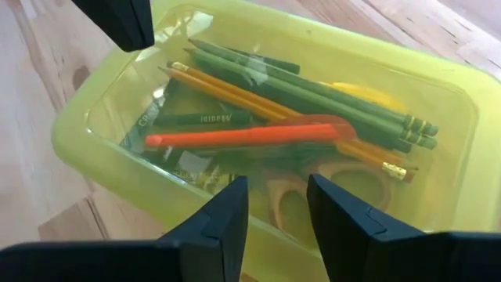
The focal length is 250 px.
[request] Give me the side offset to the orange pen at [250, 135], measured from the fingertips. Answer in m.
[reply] left 0.014
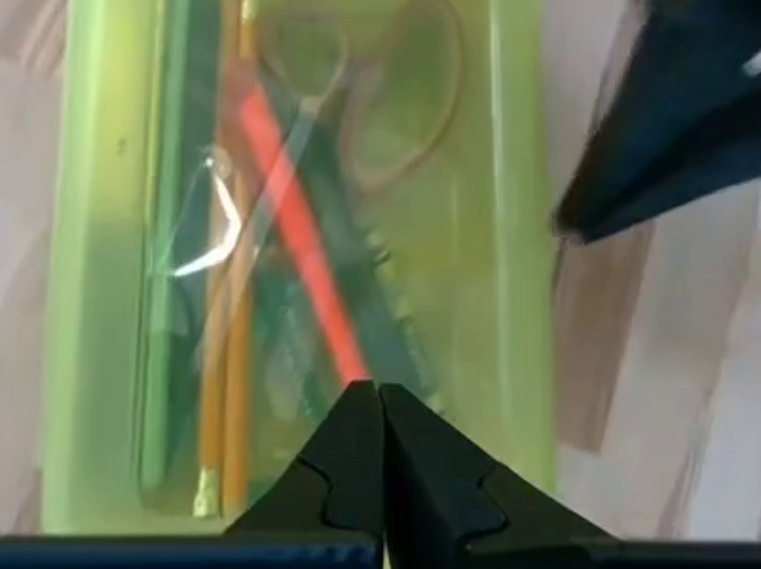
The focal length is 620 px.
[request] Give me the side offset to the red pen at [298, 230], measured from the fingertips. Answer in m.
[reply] left 0.022
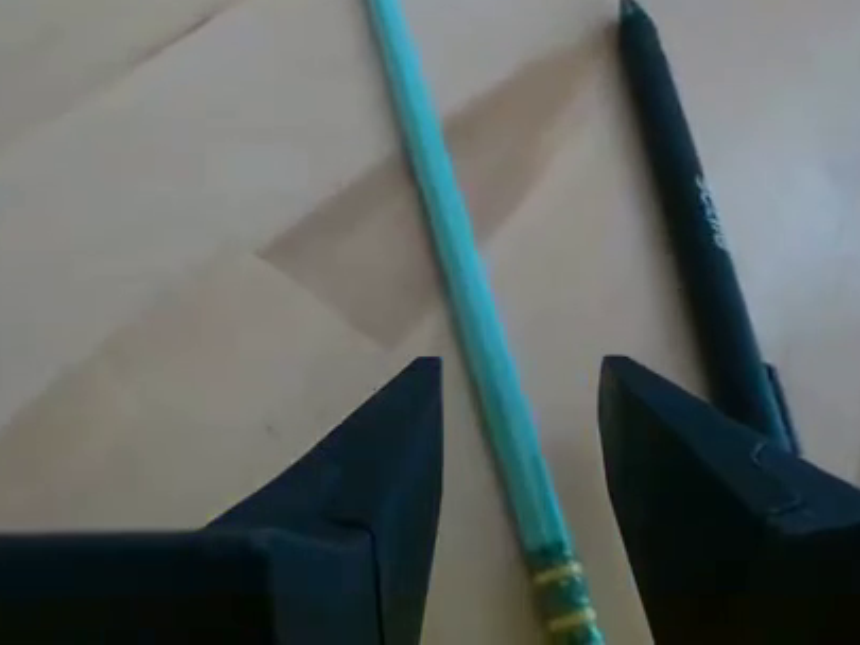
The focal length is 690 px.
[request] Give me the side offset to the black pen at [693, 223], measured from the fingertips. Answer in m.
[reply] right 0.036
